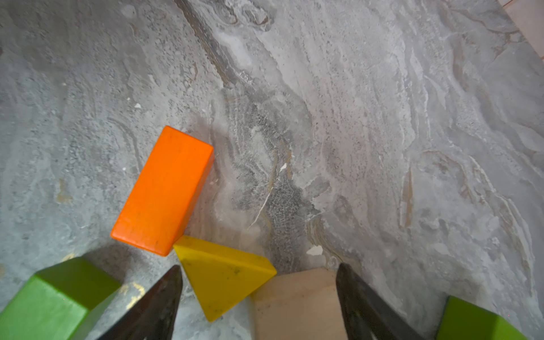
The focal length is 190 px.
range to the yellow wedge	10.1 centimeters
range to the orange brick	10.1 centimeters
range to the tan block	10.6 centimeters
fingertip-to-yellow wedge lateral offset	2.0 centimeters to the left
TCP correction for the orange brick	5.2 centimeters to the left / 3.2 centimeters up
